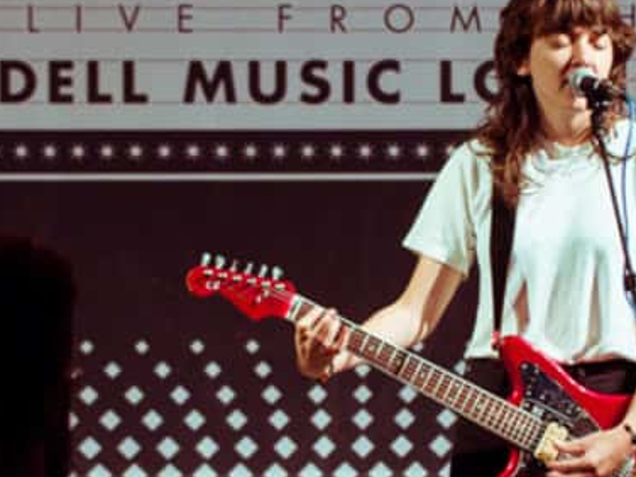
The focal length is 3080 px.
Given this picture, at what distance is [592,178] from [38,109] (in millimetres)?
2594

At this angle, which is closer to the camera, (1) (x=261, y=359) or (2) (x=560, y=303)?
(2) (x=560, y=303)

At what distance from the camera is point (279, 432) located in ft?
27.7

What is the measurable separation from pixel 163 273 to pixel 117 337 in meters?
0.22

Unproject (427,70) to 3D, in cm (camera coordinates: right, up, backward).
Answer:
(31, 47, -864)

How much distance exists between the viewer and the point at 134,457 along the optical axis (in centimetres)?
842

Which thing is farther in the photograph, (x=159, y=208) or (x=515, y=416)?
(x=159, y=208)

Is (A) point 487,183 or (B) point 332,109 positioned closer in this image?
(A) point 487,183

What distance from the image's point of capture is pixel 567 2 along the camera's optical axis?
646 cm

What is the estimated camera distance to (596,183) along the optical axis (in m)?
6.45

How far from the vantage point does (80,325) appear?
27.8 ft

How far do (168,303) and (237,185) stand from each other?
1.29 feet

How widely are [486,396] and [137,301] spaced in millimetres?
2346

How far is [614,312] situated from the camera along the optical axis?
6306mm

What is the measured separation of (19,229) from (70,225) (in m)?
0.14

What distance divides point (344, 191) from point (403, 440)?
0.72 meters

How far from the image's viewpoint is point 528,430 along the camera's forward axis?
624 centimetres

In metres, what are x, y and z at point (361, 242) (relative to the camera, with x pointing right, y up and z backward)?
(0.12, -0.01, -8.52)

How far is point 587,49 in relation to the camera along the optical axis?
6435mm

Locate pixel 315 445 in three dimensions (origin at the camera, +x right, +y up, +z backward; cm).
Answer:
(-1, -57, -842)

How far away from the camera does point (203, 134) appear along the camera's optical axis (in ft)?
28.4
